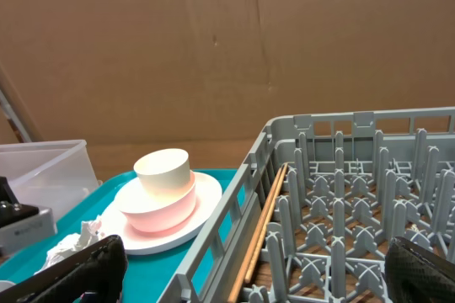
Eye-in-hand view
For the fingers to line up with the thin wooden stick at pixel (252, 247), the hand should shift 4 millimetres left.
In the pointing direction, the distance still to close between the jaws and the thin wooden stick at pixel (252, 247) is 160 millimetres.
